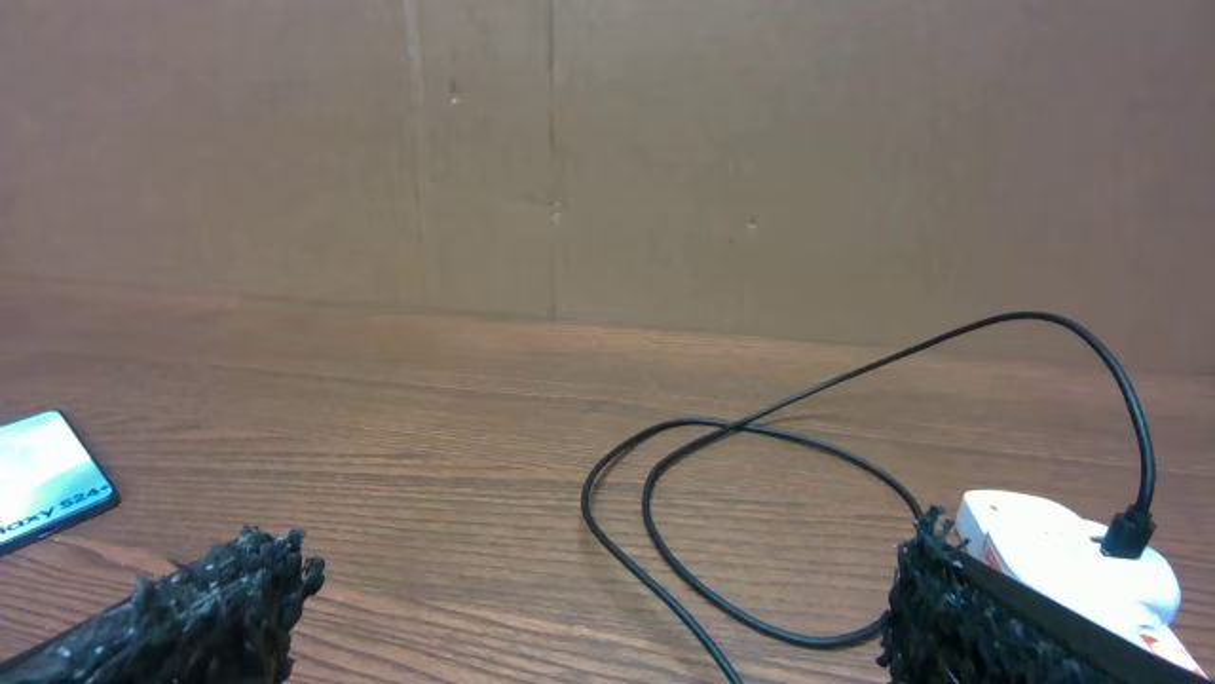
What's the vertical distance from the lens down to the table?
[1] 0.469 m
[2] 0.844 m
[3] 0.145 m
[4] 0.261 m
[4]

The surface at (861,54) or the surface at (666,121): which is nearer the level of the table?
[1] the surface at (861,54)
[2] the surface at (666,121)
[2]

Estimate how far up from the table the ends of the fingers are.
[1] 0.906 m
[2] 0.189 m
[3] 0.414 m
[2]

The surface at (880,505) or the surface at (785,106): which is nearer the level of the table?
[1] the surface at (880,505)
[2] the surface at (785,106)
[1]

